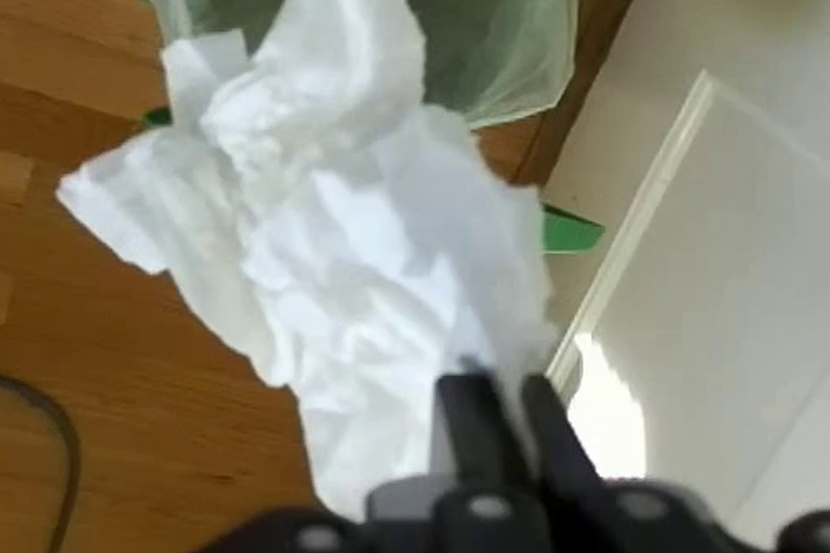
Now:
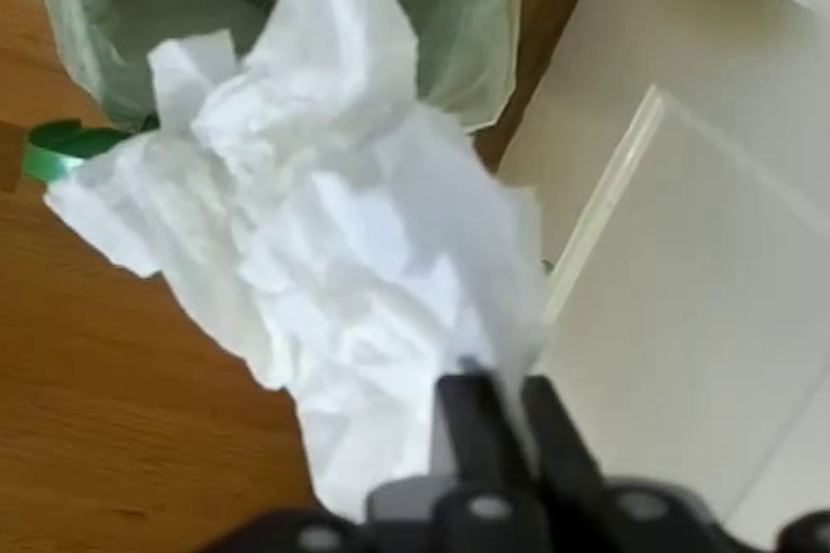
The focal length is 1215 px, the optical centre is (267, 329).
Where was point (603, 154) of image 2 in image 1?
[658, 136]
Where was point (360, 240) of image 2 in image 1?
moved
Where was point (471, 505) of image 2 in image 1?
on the gripper
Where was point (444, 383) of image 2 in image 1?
on the gripper
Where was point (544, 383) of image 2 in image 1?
on the gripper
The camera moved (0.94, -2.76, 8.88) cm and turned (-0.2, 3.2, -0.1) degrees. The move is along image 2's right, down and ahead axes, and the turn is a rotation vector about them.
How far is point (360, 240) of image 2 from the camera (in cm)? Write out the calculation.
Same point in image 1: it moved, so can't triangulate
Depth ~ 17.6 cm
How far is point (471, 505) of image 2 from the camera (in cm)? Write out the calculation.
Same point in image 1: it moves with the camera, so can't triangulate
Depth ~ 12.6 cm
